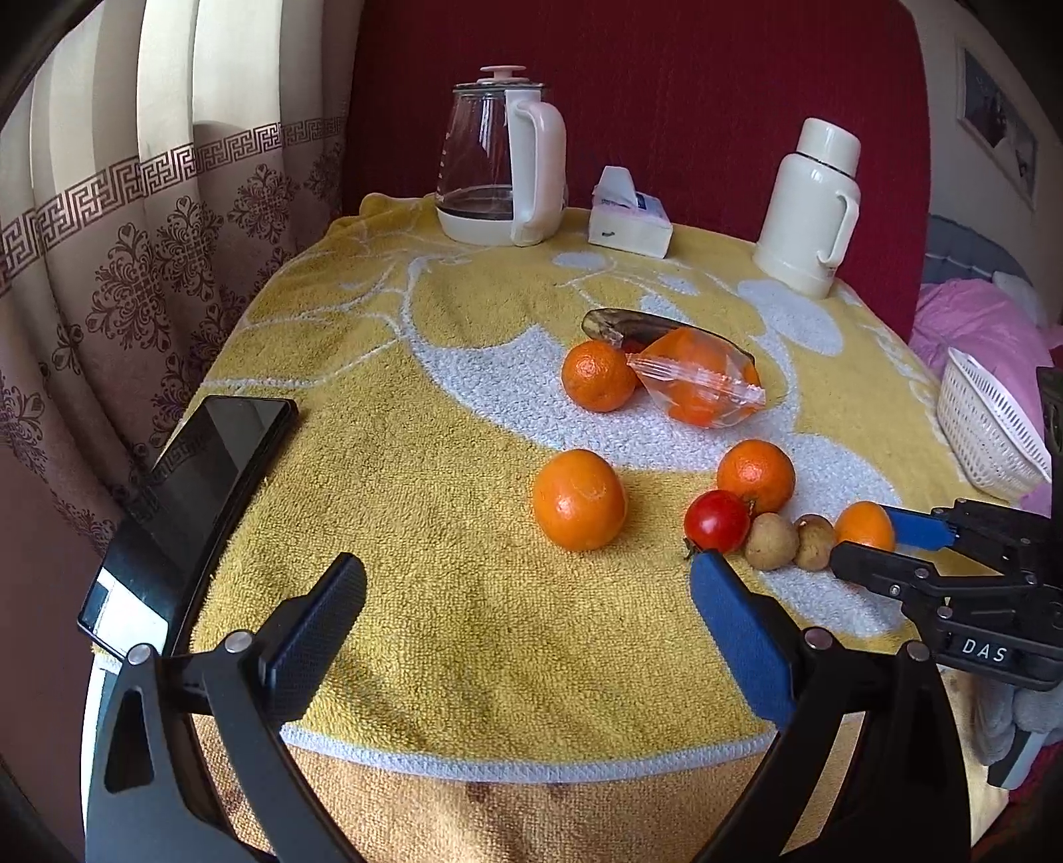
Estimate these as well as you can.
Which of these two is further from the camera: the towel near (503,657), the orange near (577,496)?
The orange.

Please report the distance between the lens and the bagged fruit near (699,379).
About 184 mm.

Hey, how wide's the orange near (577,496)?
About 35 mm.

